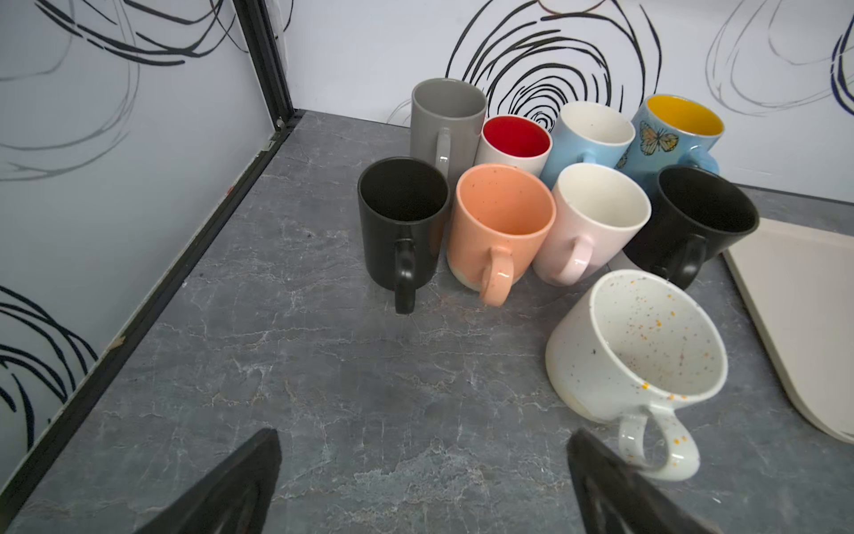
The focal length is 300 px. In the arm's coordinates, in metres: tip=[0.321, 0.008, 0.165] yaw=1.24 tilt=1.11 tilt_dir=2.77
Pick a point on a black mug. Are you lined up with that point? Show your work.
Black mug: at (404, 192)
Where the gripper would land if lowered straight down: (404, 483)
Error right in the image ≈ -0.009 m
Error up in the image ≈ 0.224 m
Image right, in the arm's axes = (cos(yaw), sin(yaw)) = (cos(1.24), sin(1.24)) = (0.325, 0.946)
Image up, in the arm's axes = (-sin(yaw), cos(yaw)) = (-0.946, 0.325)
Move = error right * image right + error up * image up = -0.009 * (0.325, 0.946) + 0.224 * (-0.946, 0.325) = (-0.215, 0.064) m
New position = tip + move = (0.321, 0.008) + (-0.215, 0.064) = (0.106, 0.072) m
Distance to move = sqrt((-0.215)^2 + 0.064^2) = 0.224 m
Lined up (within 0.02 m)? 0.224 >= 0.02, so no
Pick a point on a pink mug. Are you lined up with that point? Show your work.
Pink mug: at (603, 204)
Where the gripper would land if lowered straight down: (404, 483)
Error right in the image ≈ 0.189 m
Error up in the image ≈ 0.211 m
Image right, in the arm's axes = (cos(yaw), sin(yaw)) = (cos(1.24), sin(1.24)) = (0.325, 0.946)
Image up, in the arm's axes = (-sin(yaw), cos(yaw)) = (-0.946, 0.325)
Move = error right * image right + error up * image up = 0.189 * (0.325, 0.946) + 0.211 * (-0.946, 0.325) = (-0.138, 0.247) m
New position = tip + move = (0.321, 0.008) + (-0.138, 0.247) = (0.183, 0.255) m
Distance to move = sqrt((-0.138)^2 + 0.247^2) = 0.283 m
Lined up (within 0.02 m)? 0.283 >= 0.02, so no
